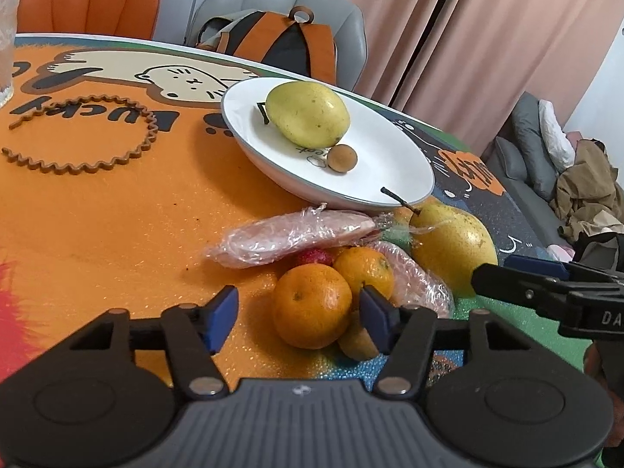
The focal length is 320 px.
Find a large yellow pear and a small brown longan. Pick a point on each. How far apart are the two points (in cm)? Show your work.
Large yellow pear: at (307, 111), depth ≈ 26.5 cm
Small brown longan: at (343, 158), depth ≈ 28.2 cm
Difference in the image plane ≈ 5.0 cm
Depth difference = 28.2 - 26.5 = 1.7 cm
Straight-line distance = √(difference in the image plane² + depth difference²) = √(5.0² + 1.7²) = 5.3 cm
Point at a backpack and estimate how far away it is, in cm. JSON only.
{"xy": [280, 42], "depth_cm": 68.7}
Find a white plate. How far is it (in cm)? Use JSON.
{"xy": [390, 160], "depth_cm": 32.5}
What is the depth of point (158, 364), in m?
0.124
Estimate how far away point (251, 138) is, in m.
0.274
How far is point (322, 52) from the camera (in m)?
0.705
